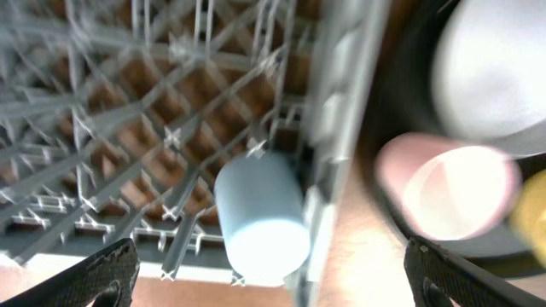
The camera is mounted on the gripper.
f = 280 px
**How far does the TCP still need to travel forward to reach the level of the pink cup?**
106 millimetres

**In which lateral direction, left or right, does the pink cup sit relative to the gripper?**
Right

